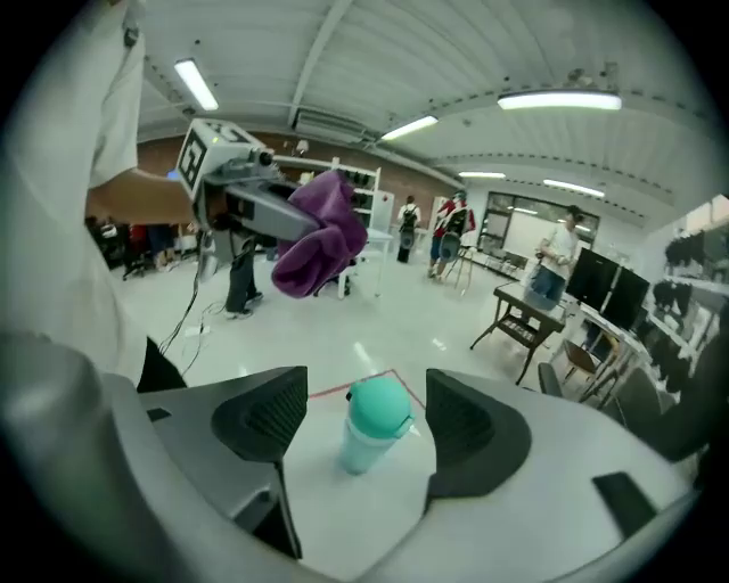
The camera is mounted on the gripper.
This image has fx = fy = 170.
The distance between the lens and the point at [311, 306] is 184.6 cm.
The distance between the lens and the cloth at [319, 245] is 14.8 cm.
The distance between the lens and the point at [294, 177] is 308.0 cm.
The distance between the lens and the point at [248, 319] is 147.2 cm.
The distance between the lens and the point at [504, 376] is 118.1 cm.
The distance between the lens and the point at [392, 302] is 217.5 cm.
